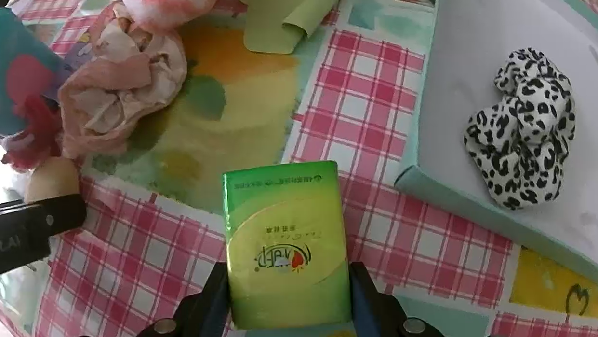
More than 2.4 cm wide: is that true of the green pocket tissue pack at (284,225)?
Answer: Yes
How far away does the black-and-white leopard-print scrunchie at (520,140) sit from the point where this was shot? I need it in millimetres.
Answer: Somewhere near 101 mm.
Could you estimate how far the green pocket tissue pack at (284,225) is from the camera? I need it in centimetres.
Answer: 10.4 cm from the camera.
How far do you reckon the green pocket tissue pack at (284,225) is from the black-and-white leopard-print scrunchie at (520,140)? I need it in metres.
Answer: The distance is about 0.111 m.
